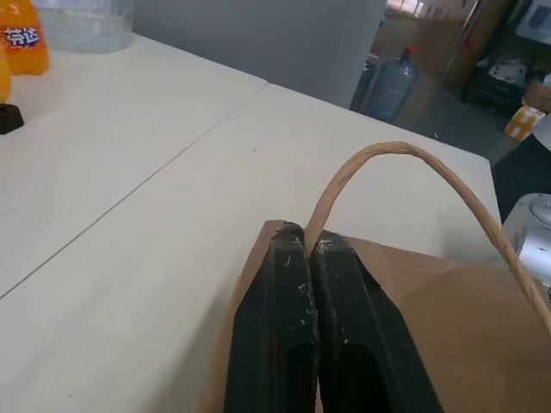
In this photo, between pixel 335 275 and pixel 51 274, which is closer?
pixel 335 275

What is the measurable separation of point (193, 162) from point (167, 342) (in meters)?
0.214

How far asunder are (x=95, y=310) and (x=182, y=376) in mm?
80

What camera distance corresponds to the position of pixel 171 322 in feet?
0.798

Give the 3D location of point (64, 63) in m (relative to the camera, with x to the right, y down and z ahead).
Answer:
(-0.328, -0.226, 0.520)

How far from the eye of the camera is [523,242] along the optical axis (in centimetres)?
23.4

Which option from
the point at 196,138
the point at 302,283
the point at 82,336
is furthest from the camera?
the point at 196,138

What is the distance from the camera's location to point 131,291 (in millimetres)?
255

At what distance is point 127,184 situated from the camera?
0.340 meters

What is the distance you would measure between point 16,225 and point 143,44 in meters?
0.489

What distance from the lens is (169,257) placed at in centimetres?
28.4

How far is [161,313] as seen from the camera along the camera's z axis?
0.246 m

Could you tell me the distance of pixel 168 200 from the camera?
333 mm

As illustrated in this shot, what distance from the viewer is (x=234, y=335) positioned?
0.061 meters

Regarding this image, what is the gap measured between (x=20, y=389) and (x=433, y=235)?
1.214ft

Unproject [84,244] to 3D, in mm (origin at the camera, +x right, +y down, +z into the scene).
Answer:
(-157, 30, 277)

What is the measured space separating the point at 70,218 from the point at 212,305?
15.2cm

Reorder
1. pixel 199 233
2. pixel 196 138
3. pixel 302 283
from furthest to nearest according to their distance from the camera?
pixel 196 138 → pixel 199 233 → pixel 302 283

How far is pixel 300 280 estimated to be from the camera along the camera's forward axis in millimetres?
66

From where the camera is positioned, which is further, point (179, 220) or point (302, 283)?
point (179, 220)

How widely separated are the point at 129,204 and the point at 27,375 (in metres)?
0.159

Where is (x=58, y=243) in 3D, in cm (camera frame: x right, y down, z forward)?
(-17.6, 2.8, 27.3)

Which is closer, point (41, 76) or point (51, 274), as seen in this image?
point (51, 274)
